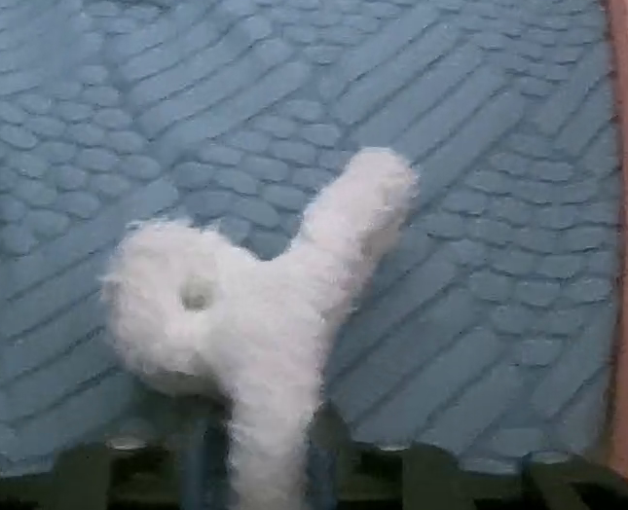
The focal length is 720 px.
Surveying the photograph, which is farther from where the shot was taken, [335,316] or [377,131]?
[377,131]

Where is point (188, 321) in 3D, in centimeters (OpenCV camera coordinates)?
(-2.5, 1.3, 14.3)

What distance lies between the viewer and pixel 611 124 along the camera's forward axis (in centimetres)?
24.0

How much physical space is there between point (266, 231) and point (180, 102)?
6.1cm

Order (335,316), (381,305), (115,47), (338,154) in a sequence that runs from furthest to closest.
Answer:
(115,47), (338,154), (381,305), (335,316)

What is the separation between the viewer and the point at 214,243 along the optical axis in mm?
158

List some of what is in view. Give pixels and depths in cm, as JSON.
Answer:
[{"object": "white fluffy toy", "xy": [240, 309], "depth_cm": 14.3}, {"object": "cloth", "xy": [387, 27], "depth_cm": 26.2}]

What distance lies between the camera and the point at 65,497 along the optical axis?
0.256 ft

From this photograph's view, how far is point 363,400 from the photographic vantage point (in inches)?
7.40

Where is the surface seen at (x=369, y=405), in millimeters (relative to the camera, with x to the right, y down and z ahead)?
(15, 39, 187)

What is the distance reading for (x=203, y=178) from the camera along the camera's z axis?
22.2cm

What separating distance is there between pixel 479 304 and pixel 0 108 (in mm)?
173

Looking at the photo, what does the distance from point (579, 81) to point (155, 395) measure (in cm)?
18.5

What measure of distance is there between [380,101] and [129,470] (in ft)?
0.58

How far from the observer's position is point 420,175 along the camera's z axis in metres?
0.23

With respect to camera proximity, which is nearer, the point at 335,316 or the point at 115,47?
the point at 335,316

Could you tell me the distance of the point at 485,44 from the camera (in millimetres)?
260

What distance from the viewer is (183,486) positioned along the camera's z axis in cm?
9.1
